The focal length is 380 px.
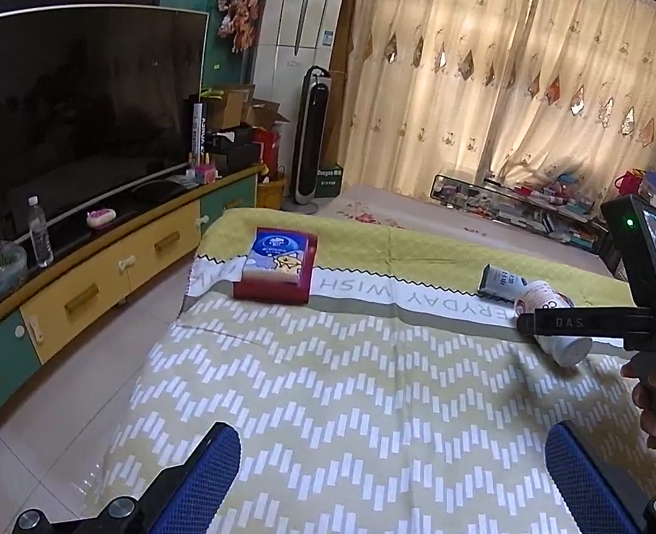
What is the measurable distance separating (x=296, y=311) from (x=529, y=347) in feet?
0.700

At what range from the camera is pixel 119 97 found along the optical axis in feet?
4.410

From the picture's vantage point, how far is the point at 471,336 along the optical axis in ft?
1.016

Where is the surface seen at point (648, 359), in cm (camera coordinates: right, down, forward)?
(20.6, 5.2, 17.4)

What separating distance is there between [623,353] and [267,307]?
14.60 inches

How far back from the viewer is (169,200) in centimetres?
151.3

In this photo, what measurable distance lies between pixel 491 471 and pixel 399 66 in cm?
281.7

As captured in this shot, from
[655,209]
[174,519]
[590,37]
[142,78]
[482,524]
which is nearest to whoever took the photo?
[174,519]

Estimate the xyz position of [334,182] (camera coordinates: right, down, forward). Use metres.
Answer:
(0.037, -0.613, 2.692)

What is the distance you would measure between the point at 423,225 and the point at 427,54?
1380 millimetres

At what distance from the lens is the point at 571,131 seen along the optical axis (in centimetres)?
221.6

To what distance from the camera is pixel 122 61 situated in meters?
1.266

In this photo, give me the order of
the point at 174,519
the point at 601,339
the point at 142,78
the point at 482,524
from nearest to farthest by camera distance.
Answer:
1. the point at 174,519
2. the point at 482,524
3. the point at 601,339
4. the point at 142,78

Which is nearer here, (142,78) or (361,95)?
(142,78)

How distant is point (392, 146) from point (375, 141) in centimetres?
13.5

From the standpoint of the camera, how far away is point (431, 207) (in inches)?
93.47

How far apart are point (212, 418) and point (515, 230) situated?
237.8cm

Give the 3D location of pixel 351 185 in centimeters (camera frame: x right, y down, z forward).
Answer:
(16.1, -61.1, 277.8)

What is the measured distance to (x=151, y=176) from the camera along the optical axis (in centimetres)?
166.6

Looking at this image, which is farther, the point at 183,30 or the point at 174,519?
the point at 183,30

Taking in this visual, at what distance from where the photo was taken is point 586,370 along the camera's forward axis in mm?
279

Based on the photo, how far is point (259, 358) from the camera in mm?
266
